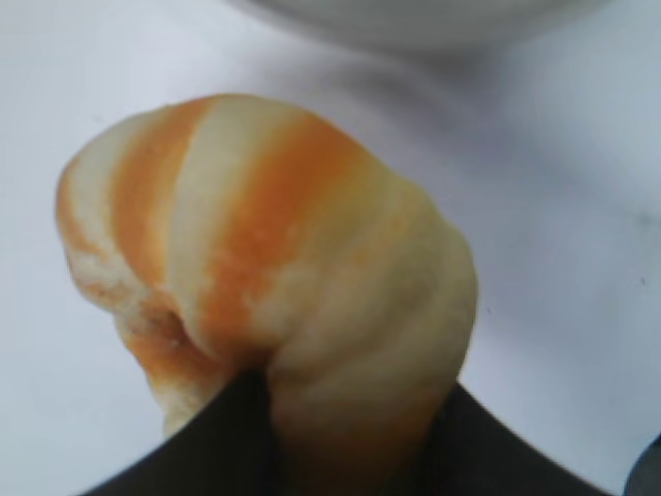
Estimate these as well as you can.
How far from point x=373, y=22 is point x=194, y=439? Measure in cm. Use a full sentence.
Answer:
Measured point to point, point x=194, y=439 and point x=373, y=22 are 15.1 cm apart.
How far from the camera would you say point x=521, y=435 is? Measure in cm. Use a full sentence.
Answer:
Point x=521, y=435 is at a depth of 22.9 cm.
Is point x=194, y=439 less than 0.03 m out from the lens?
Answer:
no
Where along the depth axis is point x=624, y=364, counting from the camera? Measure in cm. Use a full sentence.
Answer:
From where the picture was taken, point x=624, y=364 is about 21.7 cm away.
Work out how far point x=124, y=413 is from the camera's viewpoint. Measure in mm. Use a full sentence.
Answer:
Measured from the camera, point x=124, y=413 is 229 mm away.
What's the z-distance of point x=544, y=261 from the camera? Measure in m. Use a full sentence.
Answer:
From the viewpoint of this photo, point x=544, y=261 is 0.203 m away.
